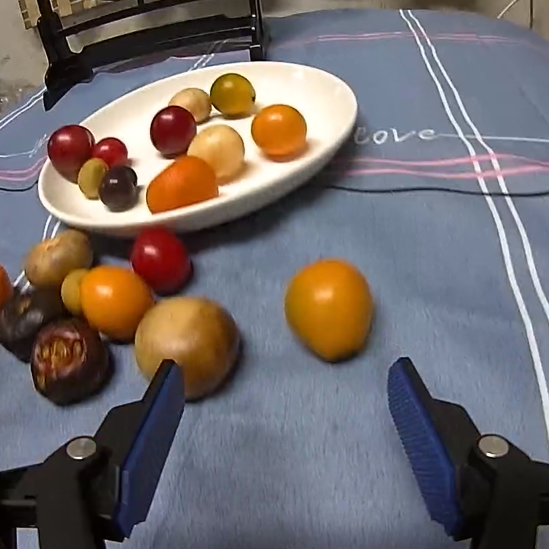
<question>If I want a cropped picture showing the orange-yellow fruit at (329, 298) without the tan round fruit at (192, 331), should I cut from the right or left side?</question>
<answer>left</answer>
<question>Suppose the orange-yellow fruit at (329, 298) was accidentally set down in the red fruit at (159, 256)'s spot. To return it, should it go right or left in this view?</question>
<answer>right</answer>
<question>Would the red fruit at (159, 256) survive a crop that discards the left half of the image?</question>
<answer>no</answer>
